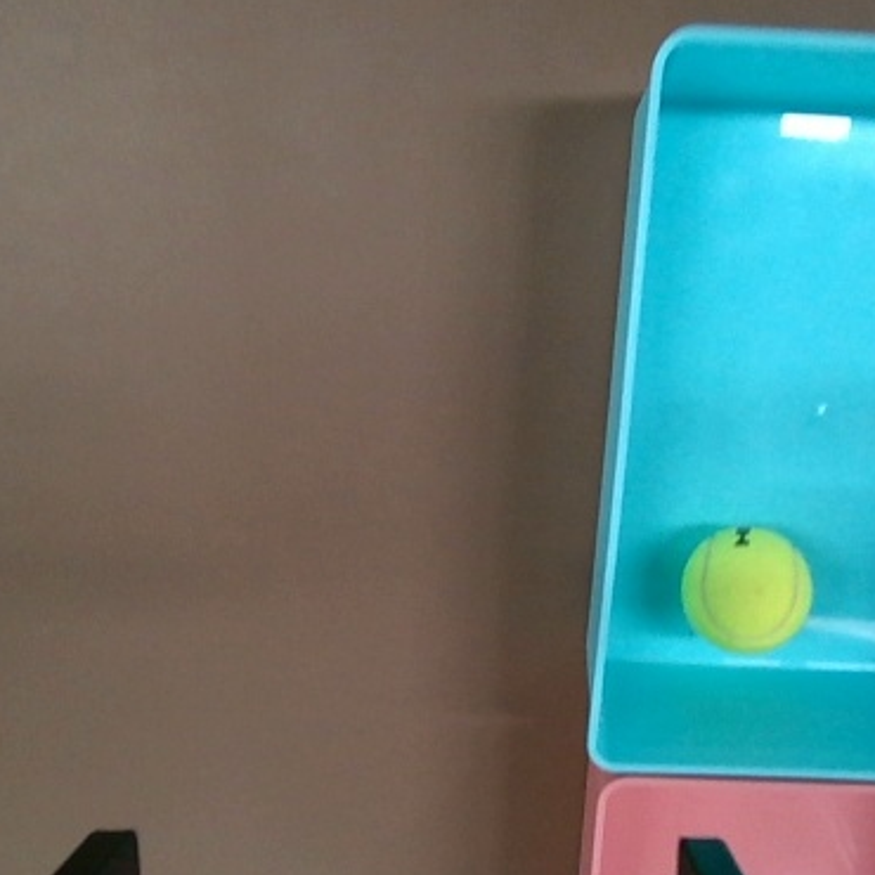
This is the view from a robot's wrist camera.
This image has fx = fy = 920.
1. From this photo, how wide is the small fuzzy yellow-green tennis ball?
64mm
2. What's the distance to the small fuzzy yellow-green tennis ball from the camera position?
452mm
